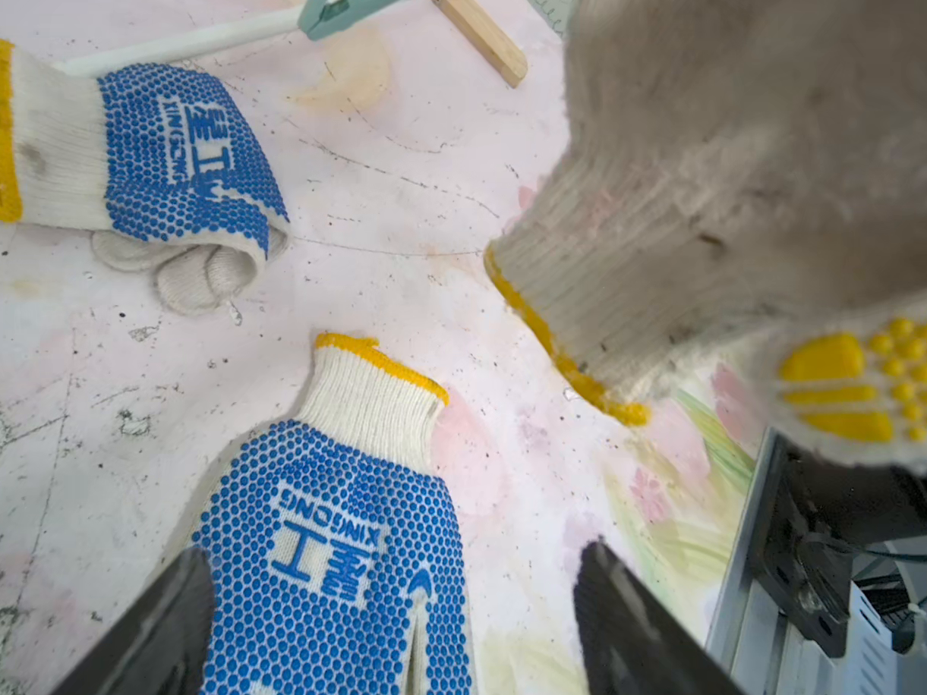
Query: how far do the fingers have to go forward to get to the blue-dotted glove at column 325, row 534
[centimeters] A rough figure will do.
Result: 8 centimeters
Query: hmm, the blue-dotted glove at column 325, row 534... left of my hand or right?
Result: Left
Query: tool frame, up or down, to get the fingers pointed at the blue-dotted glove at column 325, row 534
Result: Down
